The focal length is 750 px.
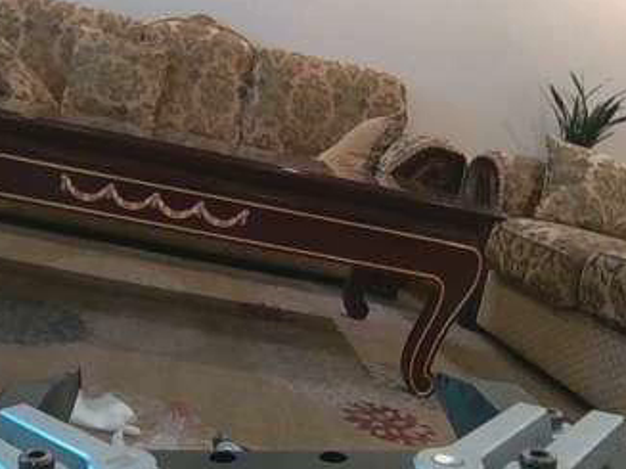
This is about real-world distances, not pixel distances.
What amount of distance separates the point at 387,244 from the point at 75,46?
79.95 inches

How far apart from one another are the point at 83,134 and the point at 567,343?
1.501 metres

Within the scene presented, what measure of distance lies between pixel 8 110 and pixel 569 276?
160.3 cm

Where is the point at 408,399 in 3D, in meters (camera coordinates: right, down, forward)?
(0.237, 0.417, 1.960)

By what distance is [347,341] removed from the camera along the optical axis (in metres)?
2.363

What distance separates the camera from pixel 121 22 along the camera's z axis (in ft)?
11.160

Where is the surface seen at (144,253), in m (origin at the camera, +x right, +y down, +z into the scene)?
(-0.668, 0.074, 2.916)

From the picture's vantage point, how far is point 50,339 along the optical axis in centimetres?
173.2

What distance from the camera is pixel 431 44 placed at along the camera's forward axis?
13.041 ft

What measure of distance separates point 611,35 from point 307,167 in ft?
9.381

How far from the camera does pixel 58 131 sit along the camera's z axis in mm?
1684

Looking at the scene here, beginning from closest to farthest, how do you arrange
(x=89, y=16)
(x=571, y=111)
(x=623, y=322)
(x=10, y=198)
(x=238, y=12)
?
(x=10, y=198)
(x=623, y=322)
(x=89, y=16)
(x=238, y=12)
(x=571, y=111)

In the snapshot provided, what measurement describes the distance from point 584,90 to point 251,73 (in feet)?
6.010

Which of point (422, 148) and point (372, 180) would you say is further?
point (422, 148)

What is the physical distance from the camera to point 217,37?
3.532 m

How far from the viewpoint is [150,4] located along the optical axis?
368.2 centimetres

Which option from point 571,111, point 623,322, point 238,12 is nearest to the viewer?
point 623,322

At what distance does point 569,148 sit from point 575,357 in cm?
87.5

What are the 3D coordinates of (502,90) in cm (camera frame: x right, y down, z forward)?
(98.9, -76.5, 409.1)

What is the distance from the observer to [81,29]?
328.4 centimetres

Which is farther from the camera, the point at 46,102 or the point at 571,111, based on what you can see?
the point at 571,111

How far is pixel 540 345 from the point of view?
2425mm
